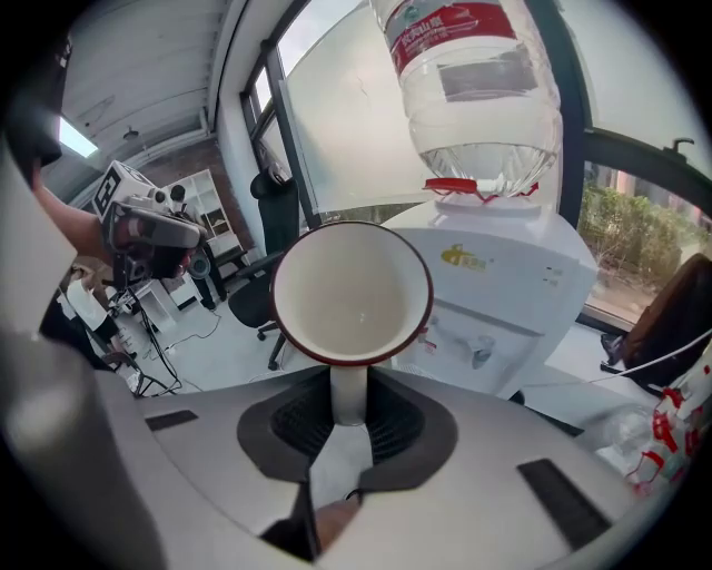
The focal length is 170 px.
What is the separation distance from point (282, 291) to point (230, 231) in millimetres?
3326

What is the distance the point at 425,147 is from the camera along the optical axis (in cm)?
20.1

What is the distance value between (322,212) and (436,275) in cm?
149.4

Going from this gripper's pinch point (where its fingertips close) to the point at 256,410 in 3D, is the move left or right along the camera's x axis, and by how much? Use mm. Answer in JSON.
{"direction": "left", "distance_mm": 31}

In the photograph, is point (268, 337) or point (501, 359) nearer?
point (501, 359)

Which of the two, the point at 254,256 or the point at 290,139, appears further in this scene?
the point at 254,256

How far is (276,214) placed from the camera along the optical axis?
0.998 metres

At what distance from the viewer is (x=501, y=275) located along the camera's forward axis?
15.5 centimetres

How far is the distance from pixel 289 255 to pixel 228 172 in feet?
11.128

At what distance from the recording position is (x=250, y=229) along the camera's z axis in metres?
2.653

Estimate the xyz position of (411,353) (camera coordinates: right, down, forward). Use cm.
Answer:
(14.5, 18.6, 41.4)

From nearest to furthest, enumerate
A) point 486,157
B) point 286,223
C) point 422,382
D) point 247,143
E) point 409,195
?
point 422,382 → point 486,157 → point 409,195 → point 286,223 → point 247,143

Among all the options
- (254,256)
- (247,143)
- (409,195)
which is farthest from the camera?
(254,256)

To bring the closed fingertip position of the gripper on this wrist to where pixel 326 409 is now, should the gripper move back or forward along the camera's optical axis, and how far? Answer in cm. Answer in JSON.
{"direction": "back", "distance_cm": 1.9}

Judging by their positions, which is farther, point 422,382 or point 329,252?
point 329,252

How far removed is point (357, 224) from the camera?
107mm

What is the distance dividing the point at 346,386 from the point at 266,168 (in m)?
1.189

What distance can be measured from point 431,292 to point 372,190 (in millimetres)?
1068

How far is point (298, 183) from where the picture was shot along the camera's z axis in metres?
1.331

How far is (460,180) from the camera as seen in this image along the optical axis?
0.598 feet

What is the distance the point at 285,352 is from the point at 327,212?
3.998 ft

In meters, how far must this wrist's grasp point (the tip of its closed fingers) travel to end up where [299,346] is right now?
0.040

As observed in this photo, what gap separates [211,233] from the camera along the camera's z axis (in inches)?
88.51

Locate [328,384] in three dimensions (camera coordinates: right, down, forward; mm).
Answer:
(-16, 60, 90)

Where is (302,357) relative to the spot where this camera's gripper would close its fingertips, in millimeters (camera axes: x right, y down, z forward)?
(-371, 469, 979)

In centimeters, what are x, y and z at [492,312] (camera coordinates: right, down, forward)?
(17.9, 3.9, 18.5)

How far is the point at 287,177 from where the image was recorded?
89.8 cm
